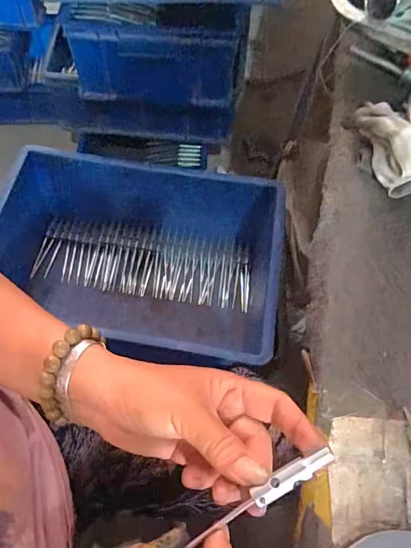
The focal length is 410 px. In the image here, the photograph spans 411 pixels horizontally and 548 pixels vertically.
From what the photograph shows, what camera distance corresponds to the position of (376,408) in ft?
1.010

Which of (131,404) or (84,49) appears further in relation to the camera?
(84,49)

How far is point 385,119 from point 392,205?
7.2 centimetres

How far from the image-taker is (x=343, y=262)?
365 mm

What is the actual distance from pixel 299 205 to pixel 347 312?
1.728 ft

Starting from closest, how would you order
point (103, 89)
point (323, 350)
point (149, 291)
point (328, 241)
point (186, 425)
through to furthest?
point (186, 425), point (323, 350), point (328, 241), point (149, 291), point (103, 89)

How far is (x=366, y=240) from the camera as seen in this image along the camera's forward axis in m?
0.377

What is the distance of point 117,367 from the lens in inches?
10.92

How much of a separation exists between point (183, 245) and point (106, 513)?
0.430m

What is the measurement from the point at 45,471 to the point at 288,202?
0.661 meters

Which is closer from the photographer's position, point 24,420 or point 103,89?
point 24,420

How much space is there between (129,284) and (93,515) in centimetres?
36.0

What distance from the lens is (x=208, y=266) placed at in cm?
69.2

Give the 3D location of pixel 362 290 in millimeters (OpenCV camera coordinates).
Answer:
(129, 17, 357)

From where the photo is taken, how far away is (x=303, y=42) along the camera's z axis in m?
1.141

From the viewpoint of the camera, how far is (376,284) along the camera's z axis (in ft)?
1.190

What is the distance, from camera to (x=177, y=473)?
395 millimetres

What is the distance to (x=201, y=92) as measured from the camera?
0.805m

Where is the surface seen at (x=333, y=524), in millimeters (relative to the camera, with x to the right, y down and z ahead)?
(86, 172, 267)

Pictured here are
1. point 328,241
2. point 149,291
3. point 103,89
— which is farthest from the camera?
point 103,89

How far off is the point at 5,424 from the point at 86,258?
414 mm

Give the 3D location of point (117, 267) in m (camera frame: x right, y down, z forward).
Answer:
(-0.150, -0.005, 0.686)
